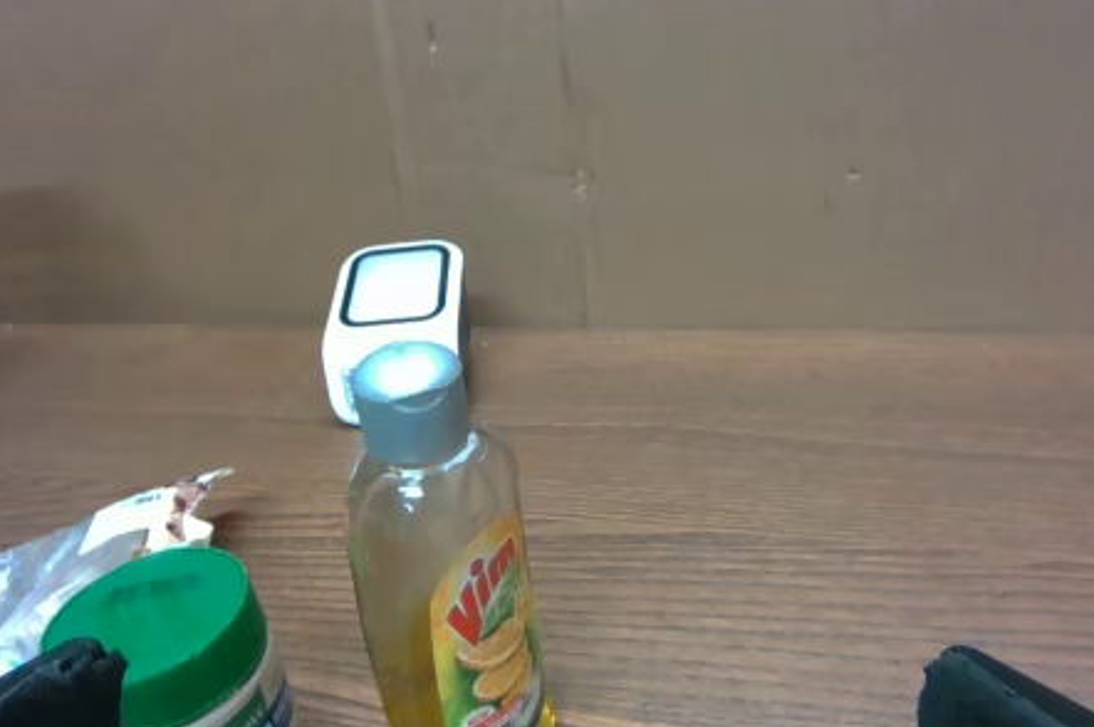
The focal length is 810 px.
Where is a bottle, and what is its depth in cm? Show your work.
Position in the image: (439, 567)
Edge pixels: (358, 594), (526, 568)
Apparent size = sqrt((526 - 358)^2 + (594 - 568)^2) = 170 px
Real size ≈ 5.1 cm
Distance = focal length * real size / apparent size = 810 * 5.1 / 170 = 24.3 cm
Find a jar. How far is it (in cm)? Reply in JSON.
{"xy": [169, 612], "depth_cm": 26.0}
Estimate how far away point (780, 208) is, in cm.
56.4
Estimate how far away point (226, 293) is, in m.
0.745
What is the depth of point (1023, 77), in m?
0.487
